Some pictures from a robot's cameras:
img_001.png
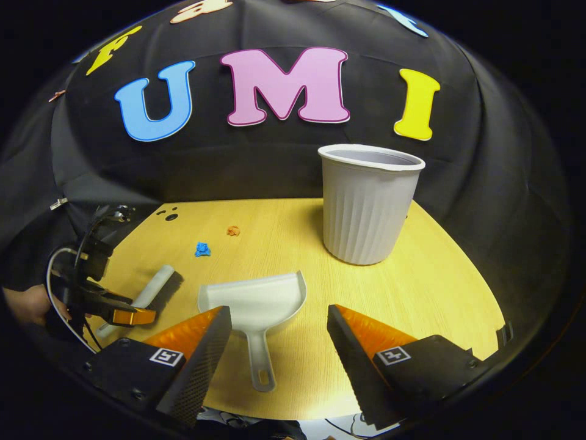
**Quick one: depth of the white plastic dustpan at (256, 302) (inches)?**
12.5

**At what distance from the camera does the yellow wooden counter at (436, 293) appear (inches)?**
11.1

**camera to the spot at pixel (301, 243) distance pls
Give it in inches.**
18.7

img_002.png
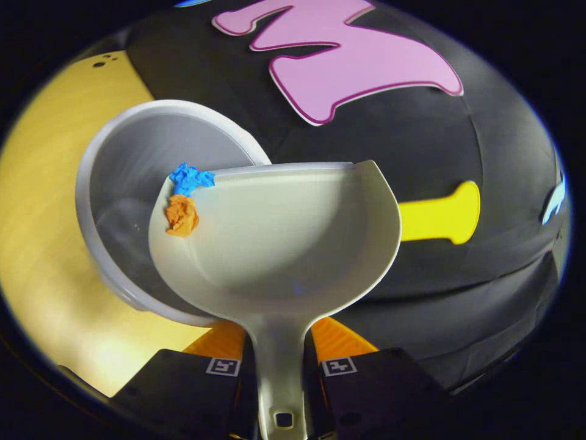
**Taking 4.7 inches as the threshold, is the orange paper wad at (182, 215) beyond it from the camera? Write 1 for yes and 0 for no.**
1

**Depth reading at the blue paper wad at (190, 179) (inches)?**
6.5

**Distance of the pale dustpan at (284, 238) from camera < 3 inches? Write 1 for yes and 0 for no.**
0

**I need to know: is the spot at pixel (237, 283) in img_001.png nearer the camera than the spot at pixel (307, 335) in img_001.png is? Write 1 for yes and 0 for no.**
0

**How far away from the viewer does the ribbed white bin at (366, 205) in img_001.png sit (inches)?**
11.8

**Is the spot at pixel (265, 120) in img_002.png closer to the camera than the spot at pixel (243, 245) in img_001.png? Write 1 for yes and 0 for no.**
1

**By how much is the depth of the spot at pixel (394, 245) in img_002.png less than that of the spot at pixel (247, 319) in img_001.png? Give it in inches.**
5.9

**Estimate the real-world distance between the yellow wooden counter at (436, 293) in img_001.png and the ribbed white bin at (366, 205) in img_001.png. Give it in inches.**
10.0

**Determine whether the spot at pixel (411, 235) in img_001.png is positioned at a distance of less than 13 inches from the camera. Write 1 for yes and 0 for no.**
0

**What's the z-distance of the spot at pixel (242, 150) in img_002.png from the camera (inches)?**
7.3

